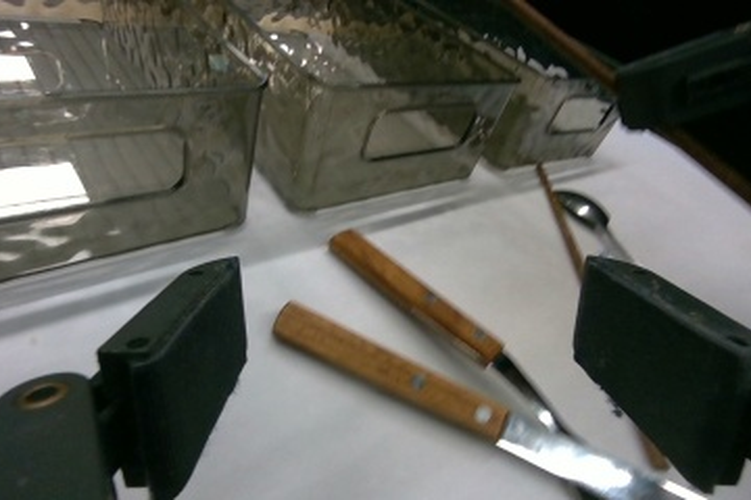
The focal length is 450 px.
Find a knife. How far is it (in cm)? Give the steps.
Location: (614, 480)
Opposite edges: (478, 434), (494, 400)
Size in pixels = sqrt((494 - 478)^2 + (434 - 400)^2) = 38 px
Actual size ≈ 1.4 cm
Depth = focal length * actual size / size in pixels = 450 * 1.4 / 38 = 16.6 cm
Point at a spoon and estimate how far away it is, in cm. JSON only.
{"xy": [585, 211], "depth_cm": 33.2}
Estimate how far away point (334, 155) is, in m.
0.230
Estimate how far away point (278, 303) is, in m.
0.201
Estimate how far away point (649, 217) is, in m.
0.368
